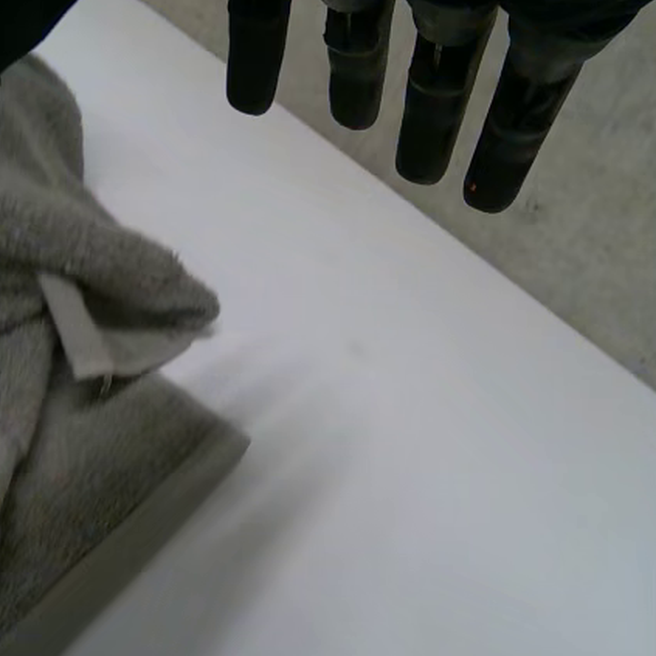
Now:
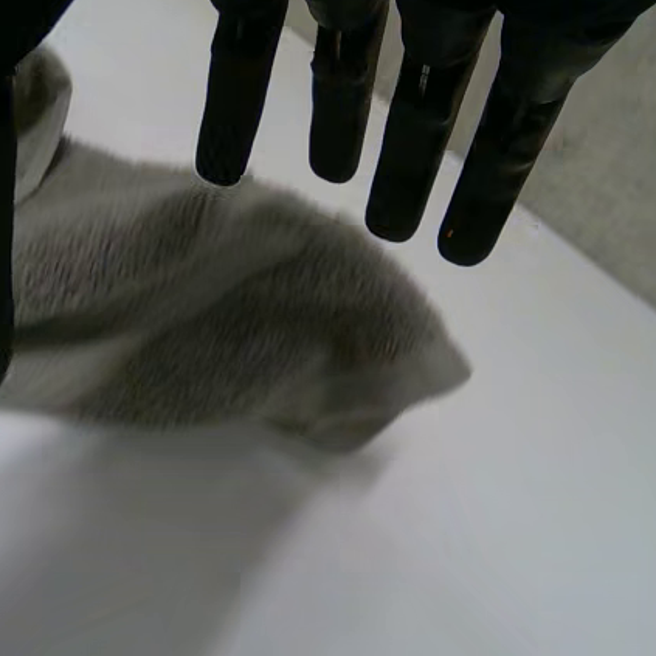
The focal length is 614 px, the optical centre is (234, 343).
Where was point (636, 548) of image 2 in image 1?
[604, 654]
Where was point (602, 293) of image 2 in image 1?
[574, 358]
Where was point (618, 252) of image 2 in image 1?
[589, 312]
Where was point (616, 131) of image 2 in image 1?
[583, 196]
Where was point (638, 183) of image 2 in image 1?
[606, 247]
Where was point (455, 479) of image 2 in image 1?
[416, 594]
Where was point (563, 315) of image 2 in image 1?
[534, 388]
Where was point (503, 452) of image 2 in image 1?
[467, 555]
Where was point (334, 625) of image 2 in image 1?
out of view
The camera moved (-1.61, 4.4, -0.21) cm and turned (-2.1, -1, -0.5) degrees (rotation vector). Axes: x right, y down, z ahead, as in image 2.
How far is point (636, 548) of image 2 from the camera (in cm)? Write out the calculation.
Match in image 1: (604, 654)
Lens distortion: small
Without the rotation = (604, 654) rotated by (2.1, 1, 0.5) degrees = (609, 633)
Shift in y = 633 − 548 = 85 px
Pixels from centre = 633 − 343 = 290 px
Depth = (focal length × move down − pixels from centre × move ahead) / shift = (614 × 4.4 − 290 × (-0.21)) / 85 = (2701.6 − (-60.9)) / 85 = 2762.5 / 85 = 32.5 cm
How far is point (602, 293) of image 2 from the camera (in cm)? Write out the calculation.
Match in image 1: (574, 358)
Lens distortion: small
Without the rotation = (574, 358) rotated by (2.1, 1, 0.5) degrees = (588, 339)
Shift in y = 339 − 293 = 46 px
Pixels from centre = 339 − 343 = -4 px
Depth = (focal length × move down − pixels from centre × move ahead) / shift = (614 × 4.4 − (-4) × (-0.21)) / 46 = (2701.6 − 0.84) / 46 = 2700.76 / 46 = 58.7 cm
